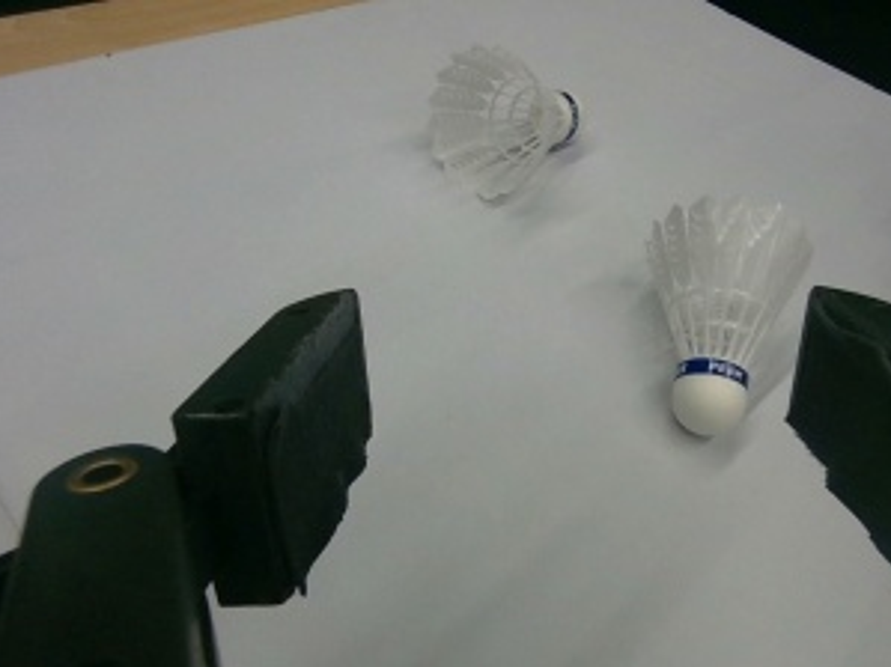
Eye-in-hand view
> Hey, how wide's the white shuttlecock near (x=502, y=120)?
6 centimetres or so.
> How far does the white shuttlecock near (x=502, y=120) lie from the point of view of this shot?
Around 31 centimetres.
